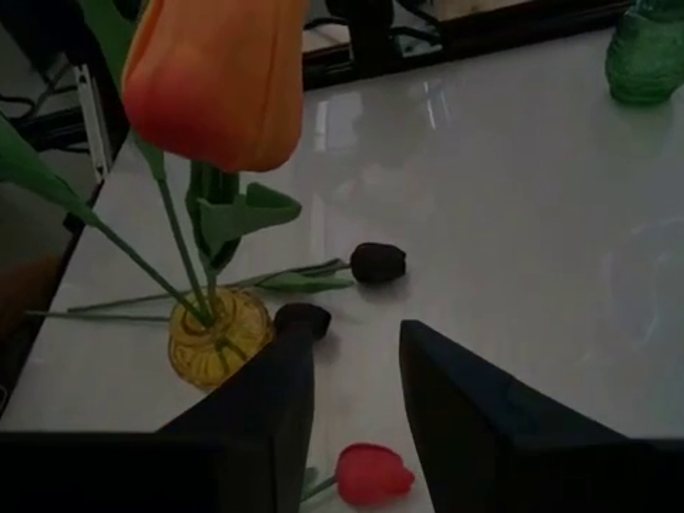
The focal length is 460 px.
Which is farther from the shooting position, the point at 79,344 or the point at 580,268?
the point at 79,344

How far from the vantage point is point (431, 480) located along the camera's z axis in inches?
3.37

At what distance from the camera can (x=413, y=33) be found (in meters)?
0.598

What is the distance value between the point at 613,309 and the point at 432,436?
0.315 metres

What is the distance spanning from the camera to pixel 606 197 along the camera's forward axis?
0.408 m

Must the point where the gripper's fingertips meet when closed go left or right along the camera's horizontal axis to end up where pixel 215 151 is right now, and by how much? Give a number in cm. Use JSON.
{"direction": "left", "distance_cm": 2.8}

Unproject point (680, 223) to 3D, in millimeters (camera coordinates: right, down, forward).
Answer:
(266, -26, 378)

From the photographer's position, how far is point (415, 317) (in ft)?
1.217

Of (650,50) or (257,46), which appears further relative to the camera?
(650,50)

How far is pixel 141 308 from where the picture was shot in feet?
1.418

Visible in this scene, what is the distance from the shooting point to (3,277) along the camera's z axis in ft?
1.652

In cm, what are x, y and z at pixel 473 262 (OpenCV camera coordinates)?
(10.9, 0.5, 39.3)

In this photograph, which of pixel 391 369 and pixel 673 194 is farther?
pixel 673 194

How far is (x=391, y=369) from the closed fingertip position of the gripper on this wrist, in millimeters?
249

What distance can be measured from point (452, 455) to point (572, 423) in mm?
21

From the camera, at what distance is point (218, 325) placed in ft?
0.929

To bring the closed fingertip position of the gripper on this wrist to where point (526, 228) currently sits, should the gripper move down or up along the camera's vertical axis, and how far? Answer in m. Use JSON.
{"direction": "up", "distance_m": 0.043}

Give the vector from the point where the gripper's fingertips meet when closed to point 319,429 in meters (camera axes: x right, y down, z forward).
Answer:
(-0.021, 0.104, 0.219)

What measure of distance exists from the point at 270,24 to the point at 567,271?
0.352 metres

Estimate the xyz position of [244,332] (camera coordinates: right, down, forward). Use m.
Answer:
(-0.062, 0.048, 0.290)

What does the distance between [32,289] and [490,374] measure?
0.537 m

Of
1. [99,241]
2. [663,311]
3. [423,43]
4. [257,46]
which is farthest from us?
[423,43]

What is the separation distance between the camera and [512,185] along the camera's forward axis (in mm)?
438

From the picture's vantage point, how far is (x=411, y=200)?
1.483ft

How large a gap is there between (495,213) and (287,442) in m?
0.389

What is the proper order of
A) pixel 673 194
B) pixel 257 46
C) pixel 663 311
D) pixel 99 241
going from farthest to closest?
pixel 99 241 > pixel 673 194 > pixel 663 311 > pixel 257 46
